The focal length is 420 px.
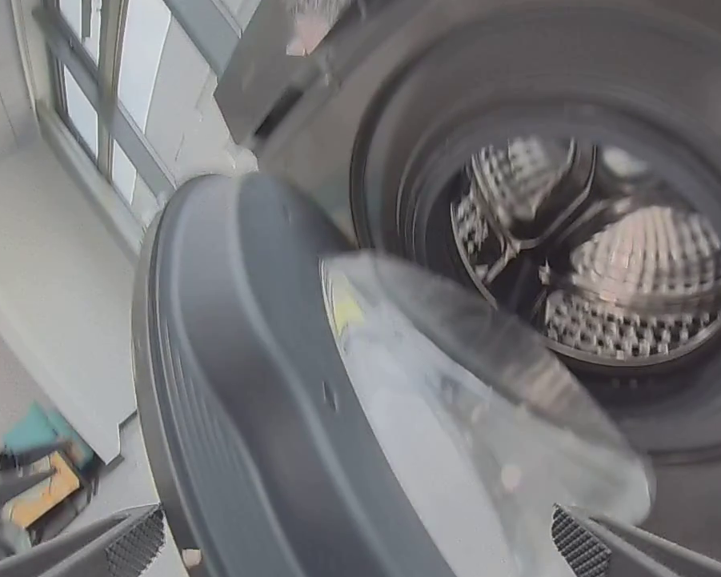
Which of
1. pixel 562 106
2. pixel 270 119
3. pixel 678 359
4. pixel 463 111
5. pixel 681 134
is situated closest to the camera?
pixel 681 134

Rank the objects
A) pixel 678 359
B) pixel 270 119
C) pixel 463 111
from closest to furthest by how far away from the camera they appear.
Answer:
1. pixel 463 111
2. pixel 678 359
3. pixel 270 119

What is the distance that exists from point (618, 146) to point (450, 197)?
18.1 cm

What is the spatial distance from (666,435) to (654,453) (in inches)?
1.40

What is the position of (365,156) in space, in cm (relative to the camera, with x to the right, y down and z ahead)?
(0.5, -12.9, 39.7)

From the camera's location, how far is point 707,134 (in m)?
0.193

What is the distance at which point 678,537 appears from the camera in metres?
0.402

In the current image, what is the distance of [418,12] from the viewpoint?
0.852 feet

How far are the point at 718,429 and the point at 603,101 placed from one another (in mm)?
304

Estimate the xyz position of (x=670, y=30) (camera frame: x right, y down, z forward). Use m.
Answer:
(0.168, -0.140, 0.172)

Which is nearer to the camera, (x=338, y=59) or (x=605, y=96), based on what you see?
(x=605, y=96)

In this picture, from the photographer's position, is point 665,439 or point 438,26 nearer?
point 438,26

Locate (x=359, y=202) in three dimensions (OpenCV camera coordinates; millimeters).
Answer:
(-1, -94, 447)

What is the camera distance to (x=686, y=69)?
0.588 ft

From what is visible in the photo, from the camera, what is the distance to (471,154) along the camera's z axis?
1.049ft

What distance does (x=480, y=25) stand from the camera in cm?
24.2

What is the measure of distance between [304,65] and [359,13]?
88 millimetres

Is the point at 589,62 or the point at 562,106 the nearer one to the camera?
the point at 589,62

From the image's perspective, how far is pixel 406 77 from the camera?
0.307 meters

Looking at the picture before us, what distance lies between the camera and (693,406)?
309 millimetres

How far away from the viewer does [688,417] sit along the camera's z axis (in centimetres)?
31.5

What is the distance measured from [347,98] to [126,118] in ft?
8.373

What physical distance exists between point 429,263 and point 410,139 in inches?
5.29
